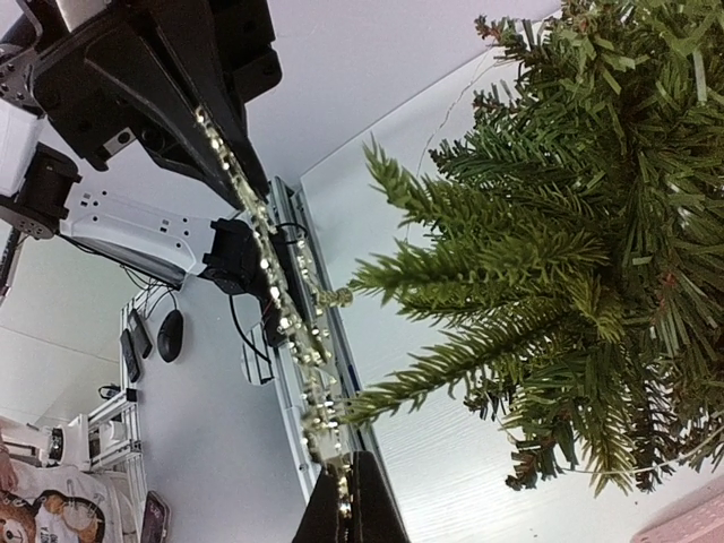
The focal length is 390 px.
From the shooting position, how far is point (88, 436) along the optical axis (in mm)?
800

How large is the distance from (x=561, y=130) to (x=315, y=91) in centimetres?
50.5

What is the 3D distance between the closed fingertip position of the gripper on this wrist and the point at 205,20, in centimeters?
14.1

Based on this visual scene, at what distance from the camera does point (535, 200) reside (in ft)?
0.429

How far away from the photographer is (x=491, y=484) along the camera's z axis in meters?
0.347

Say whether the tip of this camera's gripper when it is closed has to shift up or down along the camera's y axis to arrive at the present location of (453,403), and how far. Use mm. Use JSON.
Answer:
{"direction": "down", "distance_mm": 92}

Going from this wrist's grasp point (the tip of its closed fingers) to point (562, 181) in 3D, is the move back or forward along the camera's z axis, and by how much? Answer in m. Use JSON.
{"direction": "forward", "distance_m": 0.031}

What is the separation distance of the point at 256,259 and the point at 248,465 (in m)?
0.306

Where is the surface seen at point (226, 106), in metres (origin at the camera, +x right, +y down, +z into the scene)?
(-0.037, -0.048, 0.102)

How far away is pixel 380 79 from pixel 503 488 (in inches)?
22.92

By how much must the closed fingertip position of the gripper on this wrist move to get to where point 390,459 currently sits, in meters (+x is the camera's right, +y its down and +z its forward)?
(0.043, 0.167, 0.325)

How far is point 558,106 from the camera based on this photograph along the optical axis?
0.117m

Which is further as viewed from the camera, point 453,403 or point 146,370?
point 146,370

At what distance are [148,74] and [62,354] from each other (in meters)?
2.021

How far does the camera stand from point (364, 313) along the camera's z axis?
508 millimetres

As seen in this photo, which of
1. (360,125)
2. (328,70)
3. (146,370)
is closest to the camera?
(328,70)

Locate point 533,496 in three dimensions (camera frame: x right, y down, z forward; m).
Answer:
(0.180, 0.225, 0.319)

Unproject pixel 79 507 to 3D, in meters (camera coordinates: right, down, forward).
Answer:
(-0.683, 0.584, 0.676)

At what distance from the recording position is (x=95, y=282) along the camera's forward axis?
3.987 ft

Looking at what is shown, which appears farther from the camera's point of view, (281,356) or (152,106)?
(281,356)

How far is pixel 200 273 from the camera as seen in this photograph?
1.591ft

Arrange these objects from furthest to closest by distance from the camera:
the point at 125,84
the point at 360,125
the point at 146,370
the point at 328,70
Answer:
the point at 146,370, the point at 360,125, the point at 328,70, the point at 125,84

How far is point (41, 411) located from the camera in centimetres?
198.3

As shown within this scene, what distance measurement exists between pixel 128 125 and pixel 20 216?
1.119ft

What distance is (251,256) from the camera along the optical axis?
51.0 centimetres

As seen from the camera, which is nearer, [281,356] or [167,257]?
[167,257]
